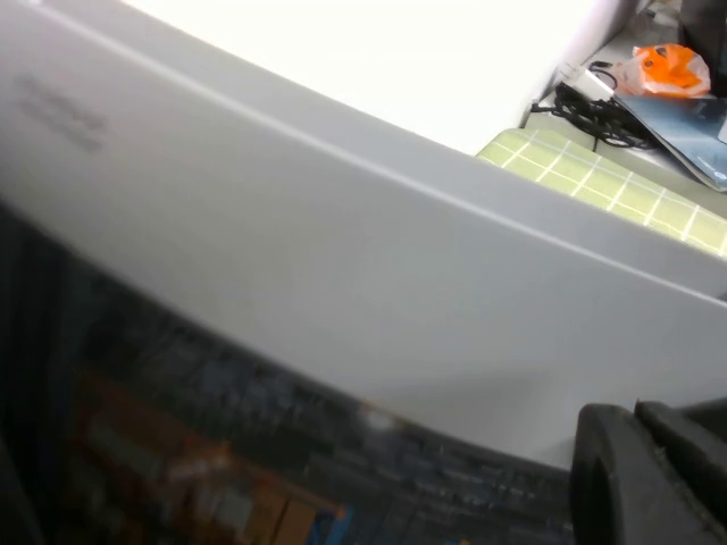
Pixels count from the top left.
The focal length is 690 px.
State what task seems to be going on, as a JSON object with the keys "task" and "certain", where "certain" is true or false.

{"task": "unclear; the camera is very close to a large pale grey and dark glossy object", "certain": false}

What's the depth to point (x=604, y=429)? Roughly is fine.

~4 inches.

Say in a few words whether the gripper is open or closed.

Apparently closed, fingertips together

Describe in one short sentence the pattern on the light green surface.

It has a grid of pale lines forming squares.

